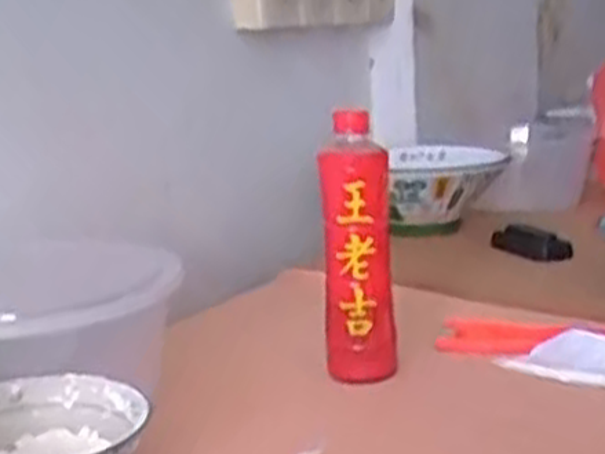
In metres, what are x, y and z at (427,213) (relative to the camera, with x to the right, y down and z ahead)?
(0.166, -0.018, 1.349)

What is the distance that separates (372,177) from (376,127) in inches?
30.49

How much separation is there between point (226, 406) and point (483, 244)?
1.509 feet

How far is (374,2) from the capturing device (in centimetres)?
141.8

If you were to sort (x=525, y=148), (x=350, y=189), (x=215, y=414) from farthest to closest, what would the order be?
(x=525, y=148) → (x=215, y=414) → (x=350, y=189)

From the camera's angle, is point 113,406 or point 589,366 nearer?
point 113,406

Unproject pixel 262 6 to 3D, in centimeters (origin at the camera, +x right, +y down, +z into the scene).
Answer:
(-5.0, -27.6, 128.9)

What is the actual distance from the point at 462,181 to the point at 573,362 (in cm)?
46.8

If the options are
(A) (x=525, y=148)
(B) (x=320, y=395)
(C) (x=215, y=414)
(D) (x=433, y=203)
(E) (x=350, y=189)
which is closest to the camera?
(E) (x=350, y=189)

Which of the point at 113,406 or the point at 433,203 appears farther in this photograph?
the point at 433,203

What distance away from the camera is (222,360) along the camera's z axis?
3.733 feet

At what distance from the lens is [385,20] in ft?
4.745

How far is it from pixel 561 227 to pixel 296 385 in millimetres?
480

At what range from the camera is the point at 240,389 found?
3.477 feet

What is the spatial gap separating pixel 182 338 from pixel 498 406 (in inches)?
16.97

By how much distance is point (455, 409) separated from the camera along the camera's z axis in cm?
89.9

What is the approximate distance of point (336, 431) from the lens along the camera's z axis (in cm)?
93.2

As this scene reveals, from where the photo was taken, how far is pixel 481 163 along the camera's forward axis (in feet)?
4.675

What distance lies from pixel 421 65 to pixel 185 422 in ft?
2.251

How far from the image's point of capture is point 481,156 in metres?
1.445

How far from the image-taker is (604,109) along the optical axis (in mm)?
1538

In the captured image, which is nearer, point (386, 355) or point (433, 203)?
point (386, 355)

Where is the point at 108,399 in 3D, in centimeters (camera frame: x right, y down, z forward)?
(-13.6, 12.0, 71.9)
